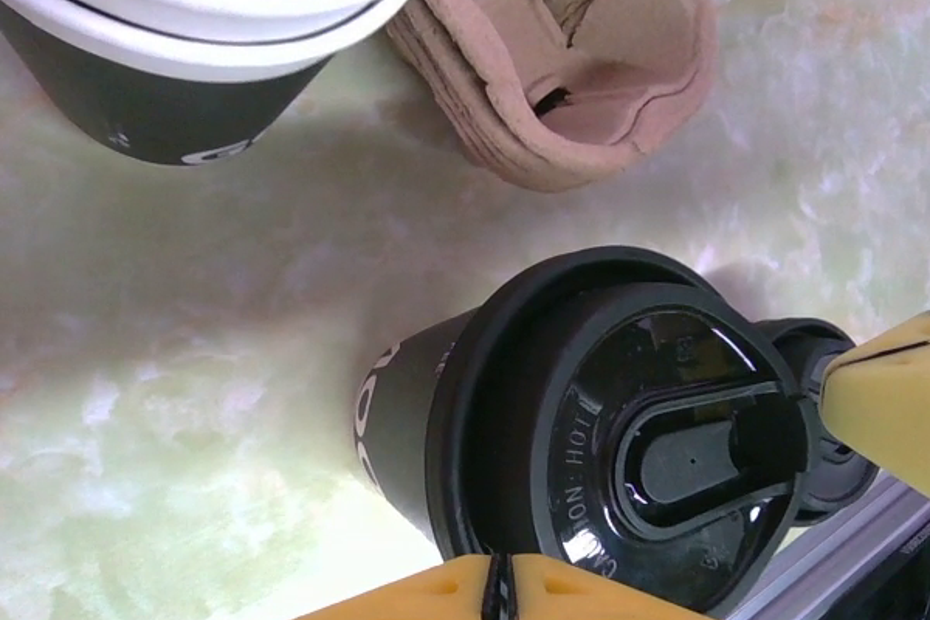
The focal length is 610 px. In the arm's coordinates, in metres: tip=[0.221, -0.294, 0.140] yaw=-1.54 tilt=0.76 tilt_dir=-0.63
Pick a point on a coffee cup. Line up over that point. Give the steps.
Coffee cup: at (160, 98)
Going straight down, the gripper lands at: (462, 527)
Gap right in the image ≈ -0.051 m
Gap up in the image ≈ 0.081 m
Image right, in the arm's axes = (cos(yaw), sin(yaw)) = (cos(-1.54), sin(-1.54)) = (0.031, -1.000)
Image up, in the arm's axes = (-sin(yaw), cos(yaw)) = (1.000, 0.031)
Move = gap right × image right + gap up × image up = -0.051 × (0.031, -1.000) + 0.081 × (1.000, 0.031) = (0.079, 0.054) m
New position = tip + move = (0.221, -0.294) + (0.079, 0.054) = (0.300, -0.240) m
Length of the move = √(0.079² + 0.054²) = 0.096 m
Already lined up (within 0.02 m)? 0.096 ≥ 0.02, so no
